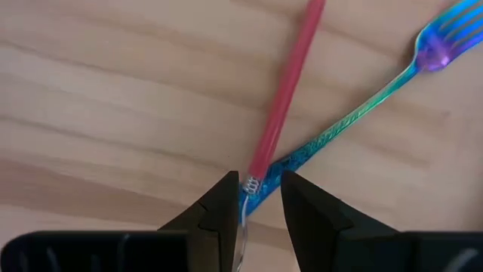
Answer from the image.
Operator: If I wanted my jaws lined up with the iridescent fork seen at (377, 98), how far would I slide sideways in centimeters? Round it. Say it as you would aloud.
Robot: Right: seven centimetres
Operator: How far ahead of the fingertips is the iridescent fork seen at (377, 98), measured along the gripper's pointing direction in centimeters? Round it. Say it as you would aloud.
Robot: Four centimetres
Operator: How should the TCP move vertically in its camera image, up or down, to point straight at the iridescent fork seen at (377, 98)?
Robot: Up
